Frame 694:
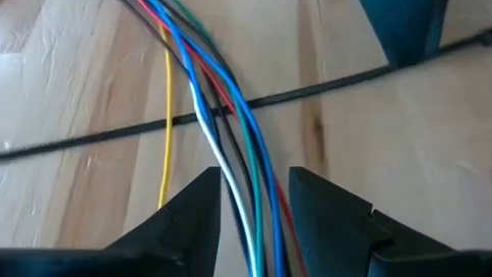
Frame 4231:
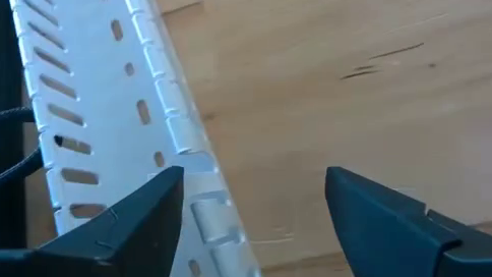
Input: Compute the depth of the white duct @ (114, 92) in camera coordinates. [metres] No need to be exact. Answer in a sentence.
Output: The white duct @ (114, 92) appears at a camera distance of 0.16 m.
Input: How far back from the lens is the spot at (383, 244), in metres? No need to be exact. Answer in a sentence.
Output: The camera sees the spot at (383, 244) at a depth of 0.08 m.
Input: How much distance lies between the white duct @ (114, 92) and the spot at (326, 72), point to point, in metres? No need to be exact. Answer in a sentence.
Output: The white duct @ (114, 92) and the spot at (326, 72) sit about 0.10 m from each other.
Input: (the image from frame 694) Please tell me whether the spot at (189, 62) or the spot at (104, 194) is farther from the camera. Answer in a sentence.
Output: Ranking the spot at (189, 62) and the spot at (104, 194) by depth, the farther comes out as the spot at (189, 62).
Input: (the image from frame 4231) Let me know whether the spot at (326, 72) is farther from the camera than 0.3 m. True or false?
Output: false
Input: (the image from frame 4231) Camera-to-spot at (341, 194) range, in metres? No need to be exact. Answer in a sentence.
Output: The range from the camera to the spot at (341, 194) is 0.10 m.
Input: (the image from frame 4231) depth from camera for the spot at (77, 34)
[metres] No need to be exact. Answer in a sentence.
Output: The camera's distance to the spot at (77, 34) comes out to 0.17 m.
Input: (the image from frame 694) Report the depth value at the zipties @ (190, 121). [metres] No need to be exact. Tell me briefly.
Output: The zipties @ (190, 121) appear at a camera distance of 0.16 m.
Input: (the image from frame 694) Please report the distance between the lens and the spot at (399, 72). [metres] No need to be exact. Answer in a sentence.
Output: By my estimate, the spot at (399, 72) is 0.17 m from the camera.
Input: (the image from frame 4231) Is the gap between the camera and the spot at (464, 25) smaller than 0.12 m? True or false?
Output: false
